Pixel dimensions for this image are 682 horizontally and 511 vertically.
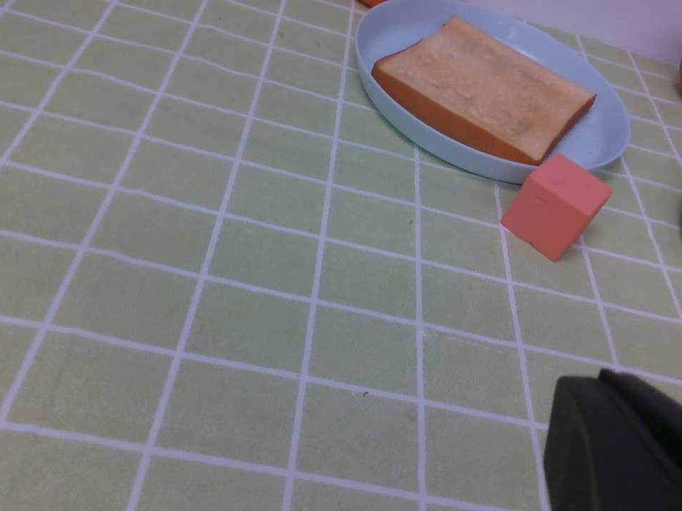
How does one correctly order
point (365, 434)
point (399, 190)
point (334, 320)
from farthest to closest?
point (399, 190) > point (334, 320) > point (365, 434)

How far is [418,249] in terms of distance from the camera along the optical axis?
1.012ft

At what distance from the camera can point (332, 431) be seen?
0.230 meters

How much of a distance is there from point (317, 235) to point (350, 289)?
0.034 metres

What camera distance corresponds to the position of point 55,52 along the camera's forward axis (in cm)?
33.8

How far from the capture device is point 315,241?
294mm

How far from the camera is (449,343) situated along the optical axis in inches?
10.78

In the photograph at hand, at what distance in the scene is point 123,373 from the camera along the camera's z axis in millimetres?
224

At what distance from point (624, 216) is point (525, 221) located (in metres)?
0.085

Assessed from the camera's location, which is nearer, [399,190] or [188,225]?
[188,225]

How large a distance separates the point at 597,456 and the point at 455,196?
0.264 meters

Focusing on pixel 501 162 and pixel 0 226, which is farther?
pixel 501 162

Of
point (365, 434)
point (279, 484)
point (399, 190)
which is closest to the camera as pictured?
point (279, 484)

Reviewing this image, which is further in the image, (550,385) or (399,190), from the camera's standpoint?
(399,190)

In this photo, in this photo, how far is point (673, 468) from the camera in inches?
3.48

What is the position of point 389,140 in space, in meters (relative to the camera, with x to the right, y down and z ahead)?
(0.028, -0.065, 0.364)

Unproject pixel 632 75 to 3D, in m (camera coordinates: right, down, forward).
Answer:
(0.233, -0.144, 0.516)

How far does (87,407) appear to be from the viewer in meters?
0.213

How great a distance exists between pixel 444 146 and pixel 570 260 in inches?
3.60

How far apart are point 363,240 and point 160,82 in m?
0.142

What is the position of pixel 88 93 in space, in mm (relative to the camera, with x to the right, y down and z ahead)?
(-126, -81, 323)

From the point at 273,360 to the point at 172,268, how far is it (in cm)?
5.8

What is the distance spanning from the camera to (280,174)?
32.0 cm
